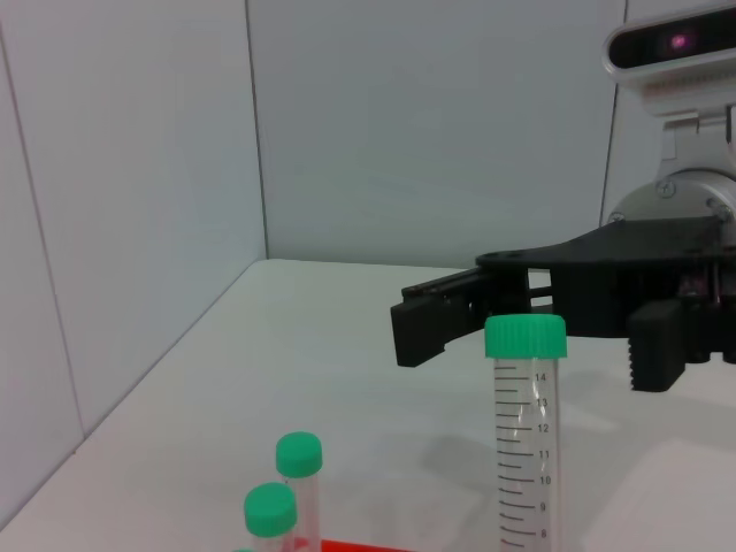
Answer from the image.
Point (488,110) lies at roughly 717mm from the camera.
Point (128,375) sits 557mm from the camera.
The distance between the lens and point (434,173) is 755mm.
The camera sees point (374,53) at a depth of 716mm.
